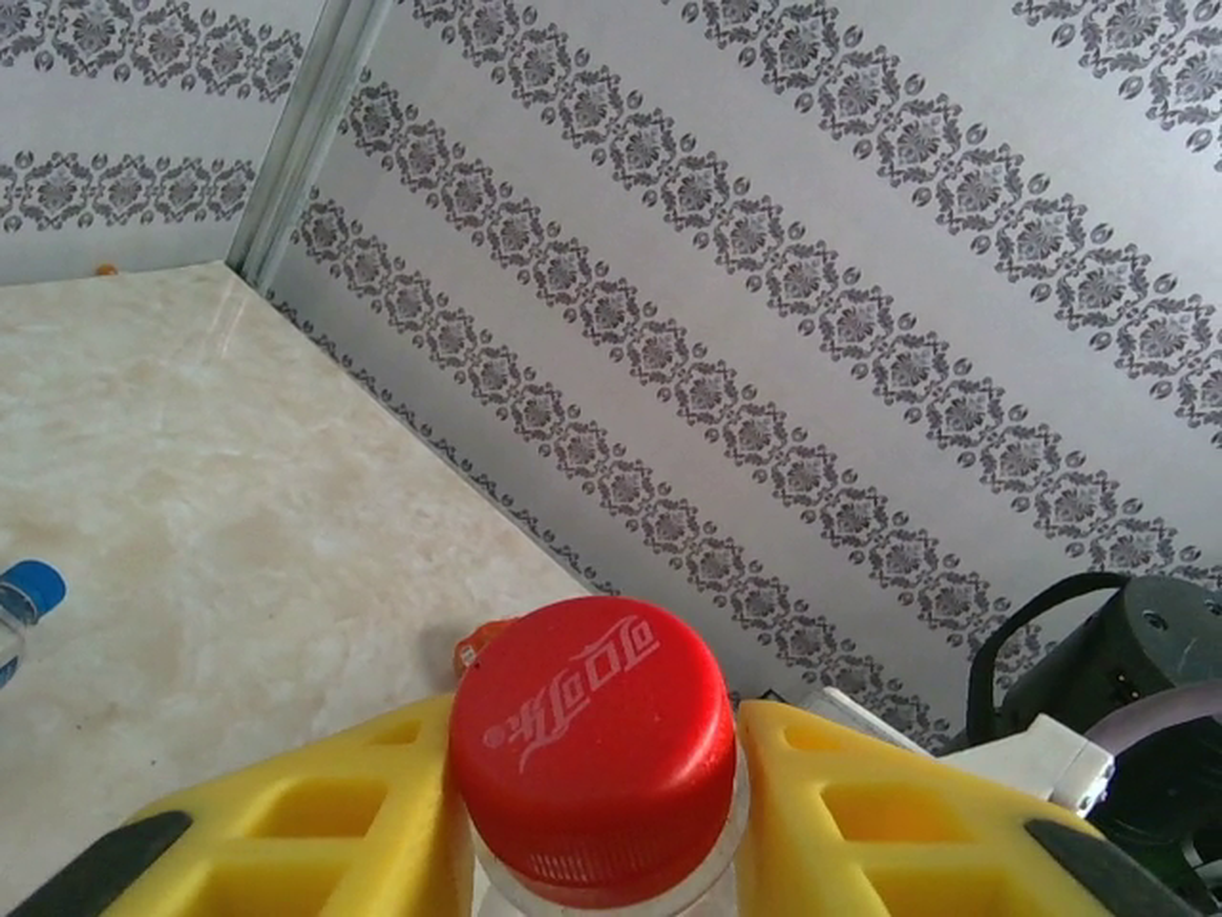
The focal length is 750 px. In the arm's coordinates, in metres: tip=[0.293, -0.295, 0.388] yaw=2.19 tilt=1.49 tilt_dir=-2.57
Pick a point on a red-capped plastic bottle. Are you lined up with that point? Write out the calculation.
Red-capped plastic bottle: pixel (600, 772)
Spot straight below the gripper: (604, 739)
Error right in the picture ≈ -0.010 m
Error up in the picture ≈ -0.017 m
Picture right, in the arm's axes = (cos(yaw), sin(yaw)) = (cos(2.19), sin(2.19)) = (-0.580, 0.814)
Picture up, in the arm's axes = (-sin(yaw), cos(yaw)) = (-0.814, -0.580)
Move = error right × picture right + error up × picture up = -0.010 × (-0.580, 0.814) + (-0.017) × (-0.814, -0.580) = (0.020, 0.002) m
New position = tip + move = (0.293, -0.295) + (0.020, 0.002) = (0.313, -0.293) m
Distance to move = √(0.020² + 0.002²) = 0.02010 m
Lined up (within 0.02 m)? 0.02010 ≥ 0.02, so no
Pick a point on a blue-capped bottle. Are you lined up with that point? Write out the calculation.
Blue-capped bottle: pixel (31, 587)
Spot straight below the gripper: (604, 739)
Error right in the picture ≈ -0.155 m
Error up in the picture ≈ 0.238 m
Picture right, in the arm's axes = (cos(yaw), sin(yaw)) = (cos(2.19), sin(2.19)) = (-0.580, 0.814)
Picture up, in the arm's axes = (-sin(yaw), cos(yaw)) = (-0.814, -0.580)
Move = error right × picture right + error up × picture up = -0.155 × (-0.580, 0.814) + 0.238 × (-0.814, -0.580) = (-0.104, -0.264) m
New position = tip + move = (0.293, -0.295) + (-0.104, -0.264) = (0.189, -0.559) m
Distance to move = √((-0.104)² + (-0.264)²) = 0.284 m
Lined up (within 0.02 m)? 0.284 ≥ 0.02, so no
